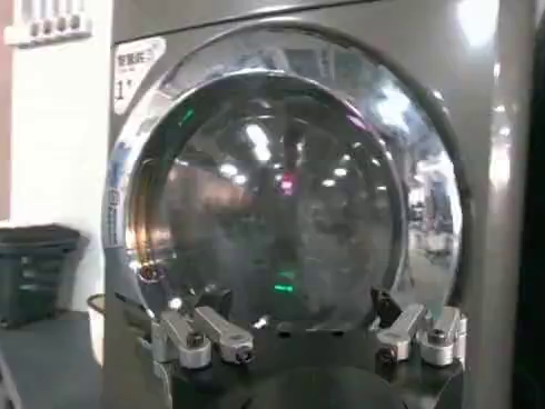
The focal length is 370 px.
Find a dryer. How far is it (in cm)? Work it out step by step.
Position in the image: (314, 183)
Edges: (105, 203), (521, 203)
Apparent size = 521 − 105 = 416 px
Physical size ≈ 60.7 cm
Distance = focal length × physical size / apparent size = 370 × 60.7 / 416 = 54.0 cm
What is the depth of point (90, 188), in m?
1.781
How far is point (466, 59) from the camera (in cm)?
46.2
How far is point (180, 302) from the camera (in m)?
0.612
